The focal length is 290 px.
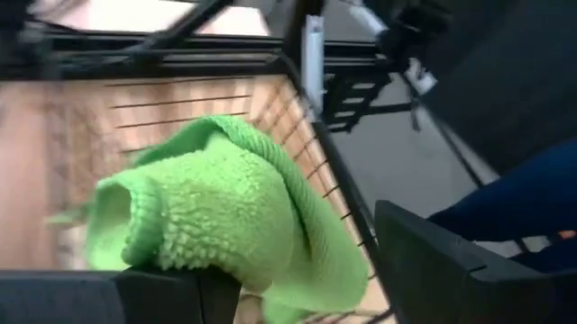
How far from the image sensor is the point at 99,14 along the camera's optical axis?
427mm

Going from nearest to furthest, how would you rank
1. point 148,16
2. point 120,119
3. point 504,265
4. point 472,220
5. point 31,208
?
point 504,265
point 31,208
point 120,119
point 148,16
point 472,220

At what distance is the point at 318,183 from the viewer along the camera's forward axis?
38.8 centimetres

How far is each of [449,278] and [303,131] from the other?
1.215ft

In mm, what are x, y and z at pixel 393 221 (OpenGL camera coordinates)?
(32, -18, -90)

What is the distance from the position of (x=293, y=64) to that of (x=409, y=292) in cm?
43.0

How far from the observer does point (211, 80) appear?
0.430 meters

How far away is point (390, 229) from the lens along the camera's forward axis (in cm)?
9.2

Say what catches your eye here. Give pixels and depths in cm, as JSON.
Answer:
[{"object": "lime green towel", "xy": [224, 216], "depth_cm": 7.5}]

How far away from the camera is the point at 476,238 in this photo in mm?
826

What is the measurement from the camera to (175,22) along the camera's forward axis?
1.233 ft

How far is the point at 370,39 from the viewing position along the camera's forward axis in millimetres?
552

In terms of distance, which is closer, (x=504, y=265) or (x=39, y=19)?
(x=504, y=265)

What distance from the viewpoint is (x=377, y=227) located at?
4.08 inches

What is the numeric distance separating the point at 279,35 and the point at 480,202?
685 millimetres

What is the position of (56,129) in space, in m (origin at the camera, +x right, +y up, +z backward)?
(-0.265, 0.040, -0.327)

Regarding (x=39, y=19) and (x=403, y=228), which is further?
(x=39, y=19)

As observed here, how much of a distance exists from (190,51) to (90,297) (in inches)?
17.74
